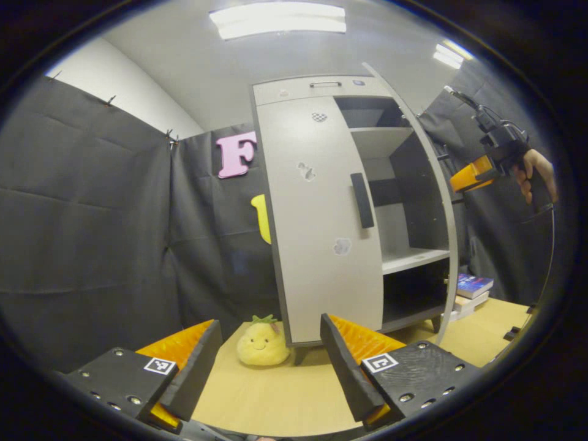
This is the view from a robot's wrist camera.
- closest to cam between pixel (221, 187) and the shoe cabinet @ (324, 89)?
- The shoe cabinet @ (324, 89), by the look of it.
- Between pixel (348, 272) and pixel (135, 199), how much farther out is the latter (inches)?
- Pixel (135, 199) is farther by 10.6 inches.
- In this image, is the yellow plush toy @ (261, 343) over 55 inches away from the camera? (Y/N)
- N.
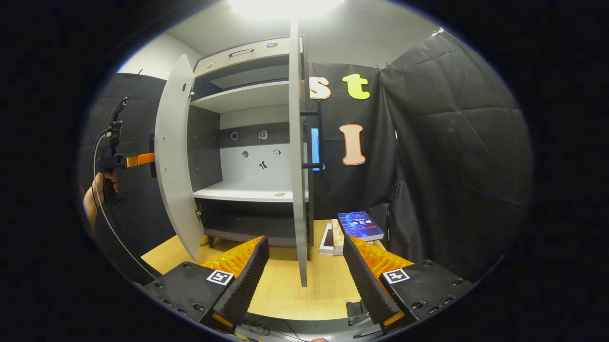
- closest to cam between pixel (250, 152) and the wooden tabletop @ (285, 289)?
- The wooden tabletop @ (285, 289), by the look of it.
- Between pixel (225, 172) and pixel (360, 90), how much farther out is the latter (inches)?
- Pixel (360, 90) is farther by 7.1 inches.
- In this image, is pixel (318, 219) over 100 inches away from the camera? (Y/N)
- N.
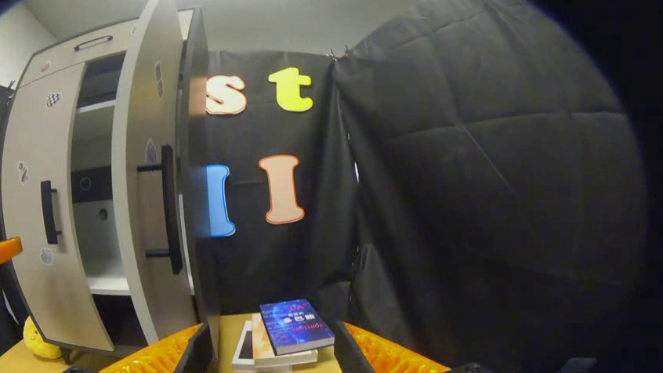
- closest to cam between pixel (446, 284) and pixel (193, 210)?
- Pixel (193, 210), by the look of it.
- In this image, is pixel (333, 302) over 62 inches away from the camera? (Y/N)
- N.
